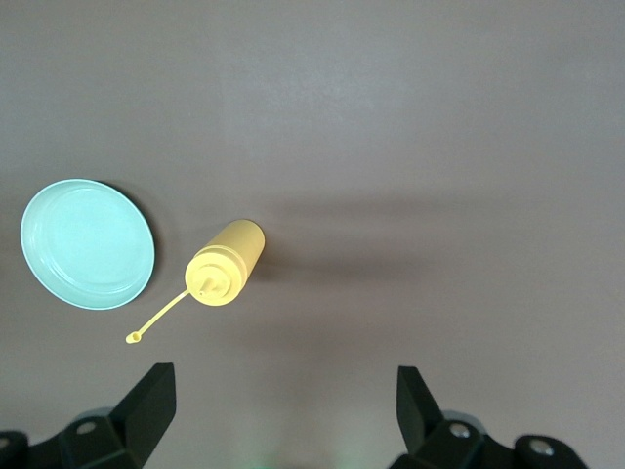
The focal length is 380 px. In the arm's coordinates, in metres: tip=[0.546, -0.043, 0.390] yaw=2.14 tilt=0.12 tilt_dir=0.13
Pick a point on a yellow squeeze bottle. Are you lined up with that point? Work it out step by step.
Yellow squeeze bottle: at (218, 273)
Spot straight below the gripper: (318, 216)
Gap right in the image ~ -0.098 m
Gap up in the image ~ -0.029 m
Image right, in the arm's axes = (cos(yaw), sin(yaw)) = (cos(2.14), sin(2.14)) = (-0.539, 0.842)
Image up, in the arm's axes = (-sin(yaw), cos(yaw)) = (-0.842, -0.539)
Move = gap right * image right + gap up * image up = -0.098 * (-0.539, 0.842) + (-0.029) * (-0.842, -0.539) = (0.077, -0.067) m
Target = tip + move = (0.546, -0.043) + (0.077, -0.067) = (0.623, -0.110) m
Distance to move = sqrt(0.077**2 + (-0.067)**2) = 0.102 m
Lined up (within 0.02 m)? 0.102 >= 0.02, so no
